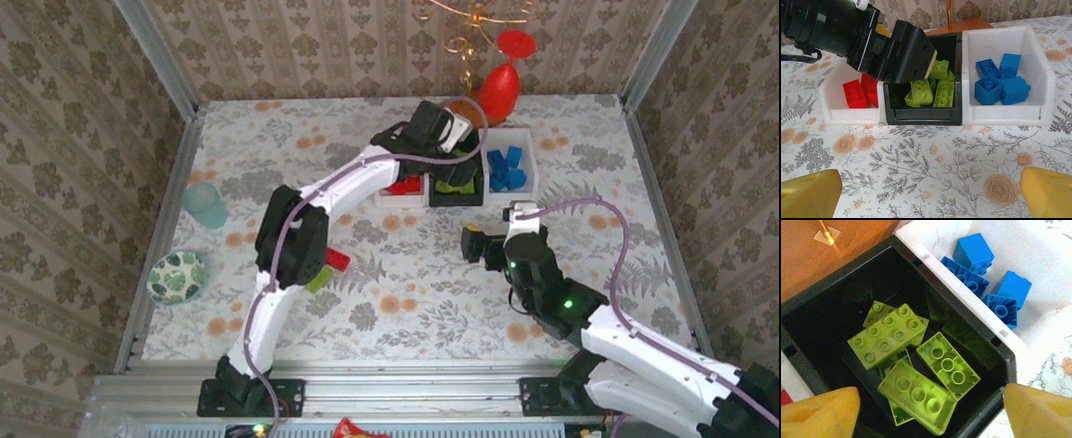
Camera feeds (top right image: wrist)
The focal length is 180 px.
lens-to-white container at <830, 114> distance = 31.9 cm
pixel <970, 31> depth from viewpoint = 33.5 cm
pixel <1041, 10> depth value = 47.4 cm
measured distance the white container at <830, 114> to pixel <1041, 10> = 57.0 cm
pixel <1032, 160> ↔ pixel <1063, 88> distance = 15.5 cm
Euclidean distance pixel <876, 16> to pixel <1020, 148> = 24.9 cm
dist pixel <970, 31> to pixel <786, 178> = 41.0 cm
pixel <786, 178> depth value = 30.0 cm
